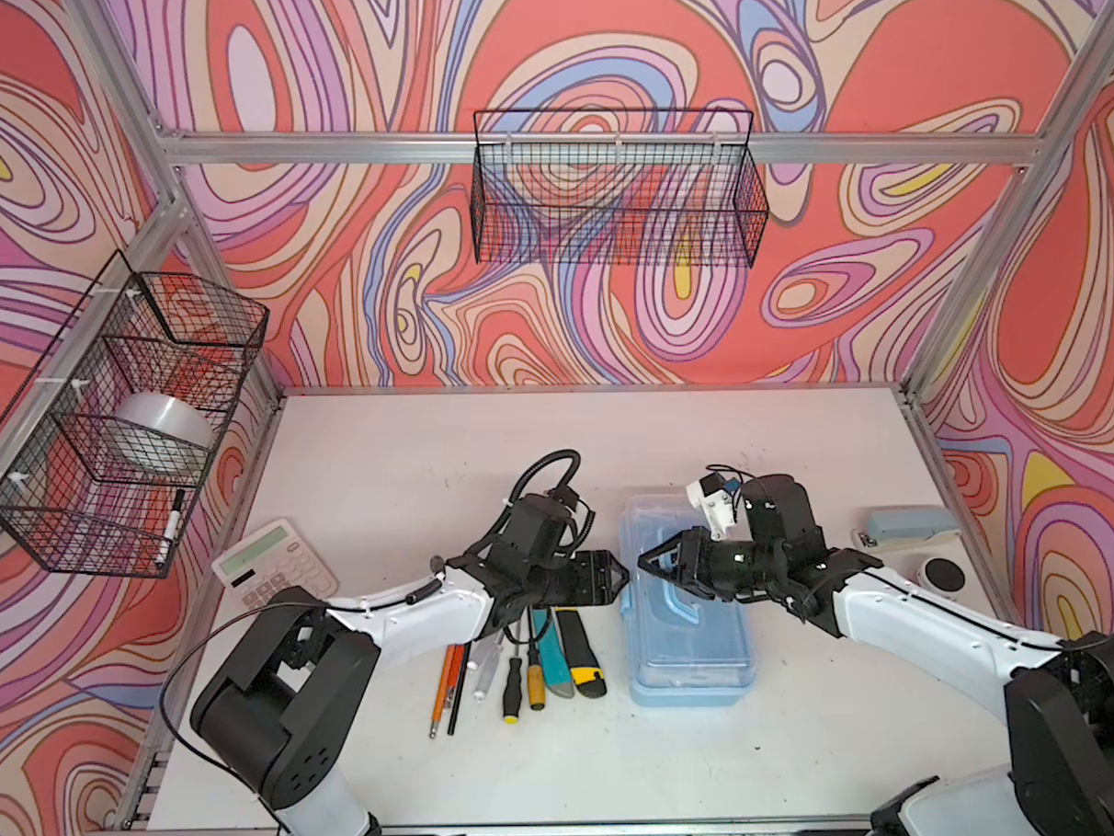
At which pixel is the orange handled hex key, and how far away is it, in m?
(446, 674), 0.890 m
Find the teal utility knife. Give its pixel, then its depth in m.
(557, 671), 0.898 m
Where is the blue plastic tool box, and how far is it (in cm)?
(686, 647), 83.3 cm
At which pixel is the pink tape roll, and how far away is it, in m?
(945, 578), 0.932 m
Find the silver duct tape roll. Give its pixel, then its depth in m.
(172, 436), 0.715 m
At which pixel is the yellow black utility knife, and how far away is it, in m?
(587, 675), 0.878 m
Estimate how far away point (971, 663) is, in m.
0.50
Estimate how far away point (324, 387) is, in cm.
127.4
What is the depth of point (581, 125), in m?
0.93
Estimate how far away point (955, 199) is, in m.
1.01
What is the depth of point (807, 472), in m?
1.13
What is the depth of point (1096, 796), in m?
0.43
